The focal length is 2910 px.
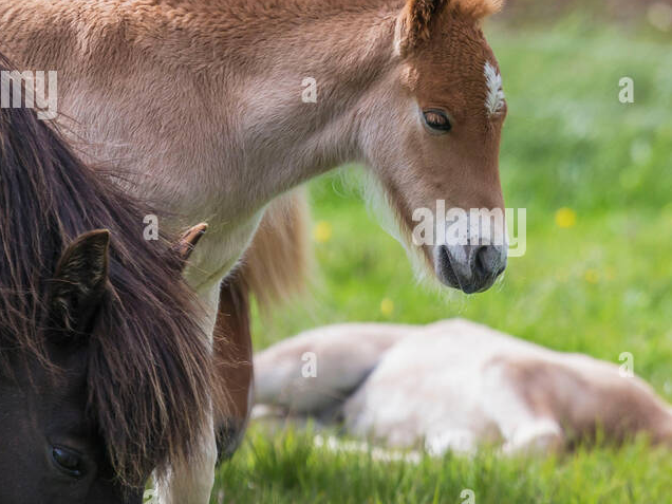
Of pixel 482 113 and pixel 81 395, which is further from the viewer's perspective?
pixel 482 113

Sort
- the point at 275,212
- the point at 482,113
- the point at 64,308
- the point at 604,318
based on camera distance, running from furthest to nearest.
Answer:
the point at 604,318
the point at 275,212
the point at 482,113
the point at 64,308

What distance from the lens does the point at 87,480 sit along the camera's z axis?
6371 mm

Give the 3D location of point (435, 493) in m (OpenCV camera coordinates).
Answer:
(0.34, 0.83, 9.97)

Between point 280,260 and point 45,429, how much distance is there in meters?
4.55

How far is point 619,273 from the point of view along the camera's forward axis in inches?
662

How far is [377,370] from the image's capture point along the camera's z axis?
13.7m

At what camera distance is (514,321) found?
15408 mm

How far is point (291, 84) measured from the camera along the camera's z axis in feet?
26.2

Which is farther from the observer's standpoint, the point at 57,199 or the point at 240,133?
the point at 240,133

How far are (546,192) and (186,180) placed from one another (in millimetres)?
12674

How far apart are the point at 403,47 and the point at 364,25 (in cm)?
32

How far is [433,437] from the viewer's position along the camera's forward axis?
1268cm

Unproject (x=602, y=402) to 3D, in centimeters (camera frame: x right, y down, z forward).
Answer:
(118, 66, 1278)

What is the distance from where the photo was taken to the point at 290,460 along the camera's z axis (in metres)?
10.6

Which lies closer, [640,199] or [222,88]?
[222,88]

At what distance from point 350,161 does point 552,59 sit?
1527 cm

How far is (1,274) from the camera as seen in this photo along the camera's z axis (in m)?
6.41

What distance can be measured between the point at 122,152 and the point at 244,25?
0.57 meters

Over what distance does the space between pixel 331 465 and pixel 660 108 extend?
12.0 m

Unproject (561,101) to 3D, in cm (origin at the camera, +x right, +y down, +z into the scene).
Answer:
(172, -115, 2221)

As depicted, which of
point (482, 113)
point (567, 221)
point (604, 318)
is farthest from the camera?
point (567, 221)

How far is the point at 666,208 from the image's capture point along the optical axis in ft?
66.4
